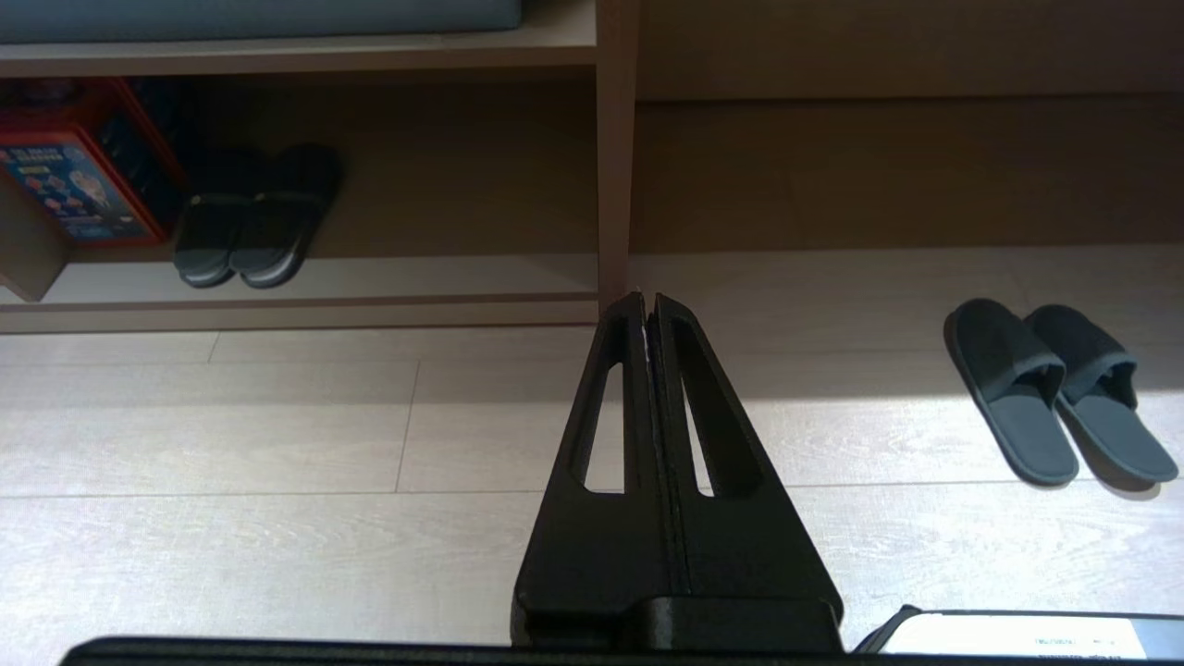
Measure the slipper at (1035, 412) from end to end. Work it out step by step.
Physical span: about 26.2 cm
Endpoints: (973, 300), (1071, 478)
Span in the image = sqrt((1071 - 973)^2 + (478 - 300)^2) = 203 px
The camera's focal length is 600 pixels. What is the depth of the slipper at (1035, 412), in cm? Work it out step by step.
Depth = focal length * physical span / span in the image = 600 * 26.2 / 203 = 77.4 cm
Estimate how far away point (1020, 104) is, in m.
1.141
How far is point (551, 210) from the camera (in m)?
0.911
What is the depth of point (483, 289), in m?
0.833
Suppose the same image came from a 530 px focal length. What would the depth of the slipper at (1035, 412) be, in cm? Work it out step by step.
Depth = focal length * physical span / span in the image = 530 * 26.2 / 203 = 68.4 cm
